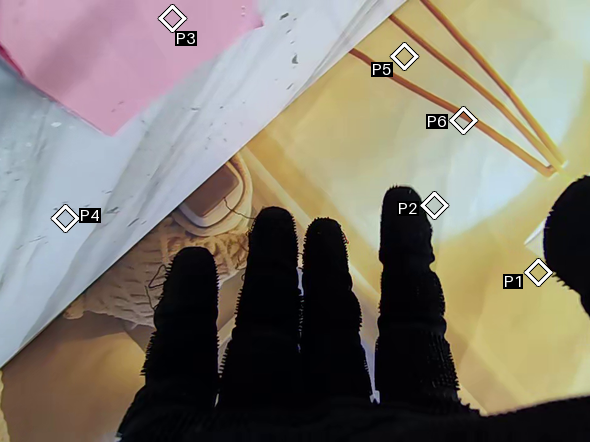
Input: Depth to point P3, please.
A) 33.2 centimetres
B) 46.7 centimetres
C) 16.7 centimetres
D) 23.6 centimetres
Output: D
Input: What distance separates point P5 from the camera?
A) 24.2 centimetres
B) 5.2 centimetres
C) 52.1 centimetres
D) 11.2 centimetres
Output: C
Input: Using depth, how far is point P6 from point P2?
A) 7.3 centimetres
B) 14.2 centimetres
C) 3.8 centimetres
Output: B
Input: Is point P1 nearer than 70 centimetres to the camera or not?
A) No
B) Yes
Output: B
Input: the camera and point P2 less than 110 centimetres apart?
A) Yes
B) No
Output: A
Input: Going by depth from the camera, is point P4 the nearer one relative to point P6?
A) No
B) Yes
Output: B
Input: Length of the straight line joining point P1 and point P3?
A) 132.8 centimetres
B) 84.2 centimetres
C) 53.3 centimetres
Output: C
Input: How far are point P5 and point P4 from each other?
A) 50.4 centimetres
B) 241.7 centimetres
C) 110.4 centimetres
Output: A
